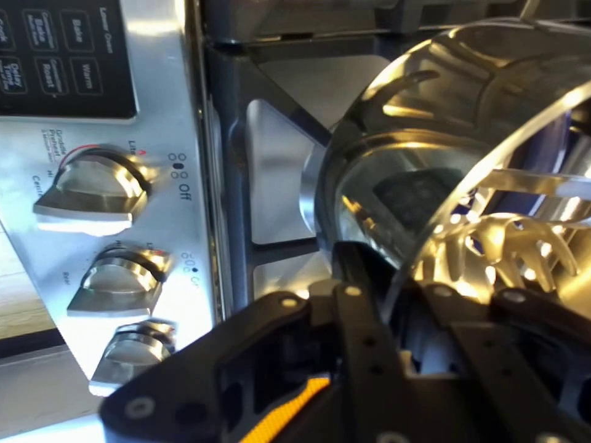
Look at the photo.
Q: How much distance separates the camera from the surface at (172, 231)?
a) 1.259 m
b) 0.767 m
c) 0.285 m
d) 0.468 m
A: c) 0.285 m
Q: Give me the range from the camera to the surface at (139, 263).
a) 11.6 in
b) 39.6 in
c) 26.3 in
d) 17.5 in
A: a) 11.6 in
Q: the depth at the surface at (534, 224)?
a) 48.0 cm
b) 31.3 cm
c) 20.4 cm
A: c) 20.4 cm
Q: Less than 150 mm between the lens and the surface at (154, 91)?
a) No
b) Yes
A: a) No
